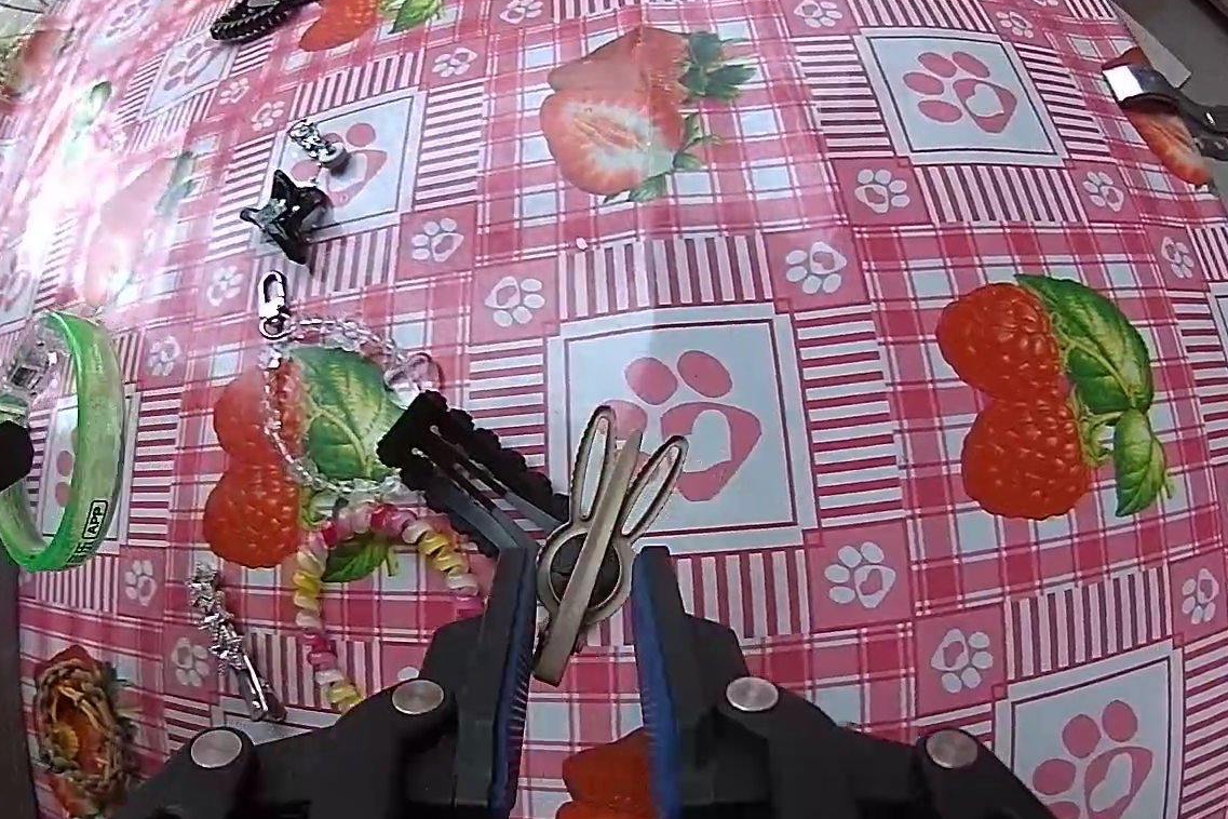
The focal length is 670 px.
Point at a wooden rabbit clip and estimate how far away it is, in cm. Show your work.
Position in the image: (581, 565)
Endpoints: (540, 678), (639, 435)
Apparent size = √((639 - 540)² + (678 - 435)²) = 262 px
True size ≈ 5.4 cm
Distance from the camera = focal length · true size / apparent size = 670 · 5.4 / 262 = 13.8 cm
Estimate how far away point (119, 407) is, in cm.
14.3
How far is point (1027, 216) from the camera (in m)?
0.19
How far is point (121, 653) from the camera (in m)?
0.21
